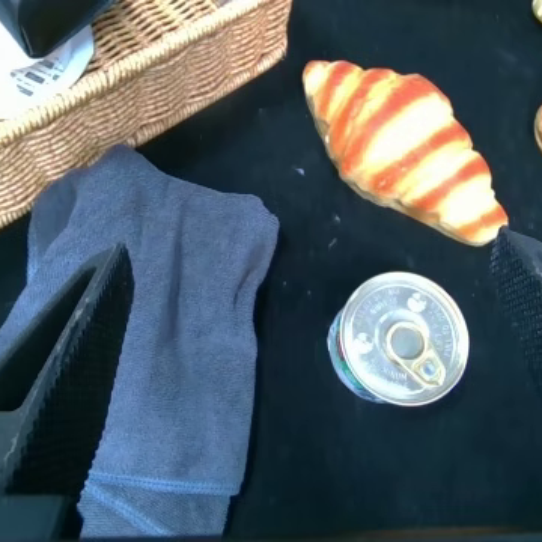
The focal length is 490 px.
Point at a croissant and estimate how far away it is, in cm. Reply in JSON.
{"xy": [410, 164], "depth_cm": 27.4}
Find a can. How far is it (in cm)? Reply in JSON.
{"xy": [396, 331], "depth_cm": 24.2}
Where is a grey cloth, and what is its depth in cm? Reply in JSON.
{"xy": [196, 234], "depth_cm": 26.3}
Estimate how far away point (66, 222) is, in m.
0.256
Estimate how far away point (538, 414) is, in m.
0.273
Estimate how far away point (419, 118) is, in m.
0.276
